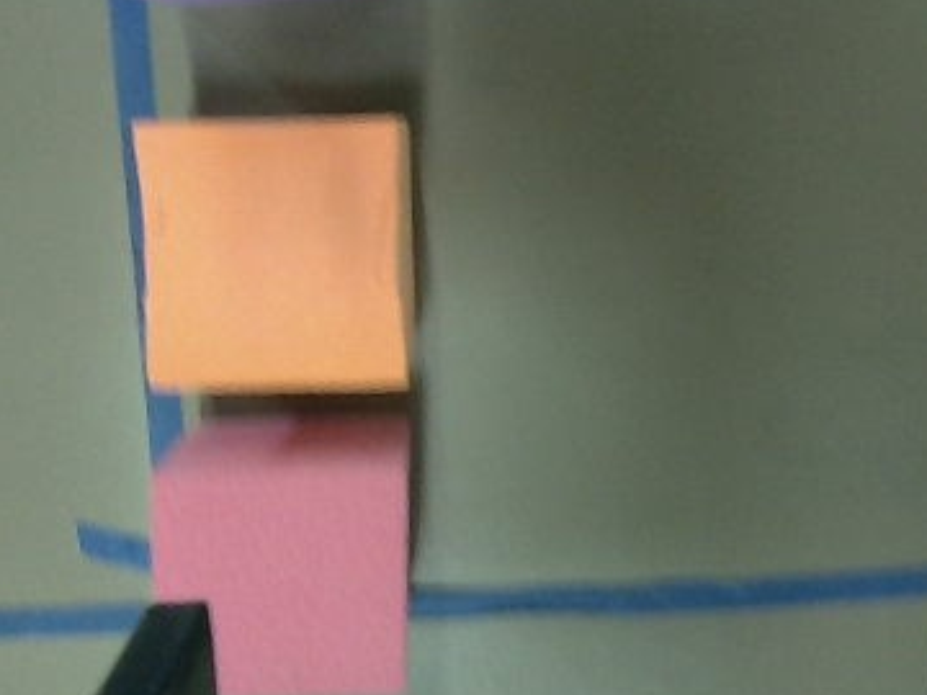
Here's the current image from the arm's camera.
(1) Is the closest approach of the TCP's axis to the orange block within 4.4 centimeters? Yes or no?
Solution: No.
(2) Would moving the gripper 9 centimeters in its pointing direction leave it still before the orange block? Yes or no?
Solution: Yes.
